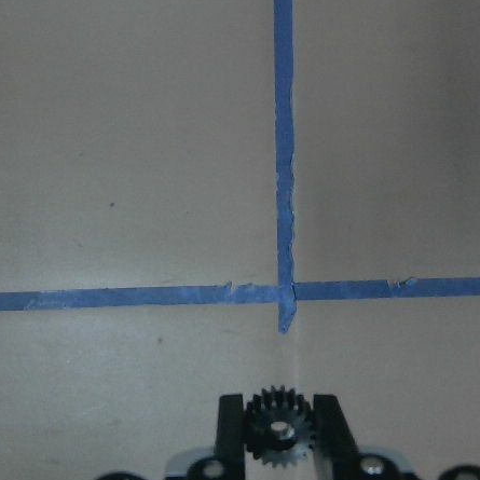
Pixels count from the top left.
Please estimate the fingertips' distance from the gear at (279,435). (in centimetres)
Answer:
Distance is 1.2 cm.
